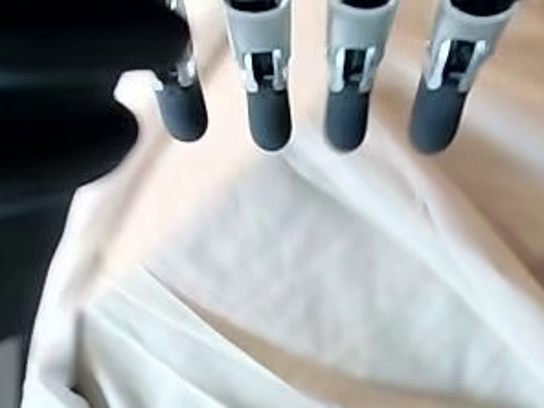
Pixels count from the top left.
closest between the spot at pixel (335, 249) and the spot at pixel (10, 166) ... the spot at pixel (10, 166)
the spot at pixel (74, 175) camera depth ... 0.067 m
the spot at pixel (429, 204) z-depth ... 0.301 m
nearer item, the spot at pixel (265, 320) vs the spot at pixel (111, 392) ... the spot at pixel (265, 320)
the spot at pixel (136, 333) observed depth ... 0.378 m
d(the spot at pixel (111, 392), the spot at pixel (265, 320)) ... 0.144 m
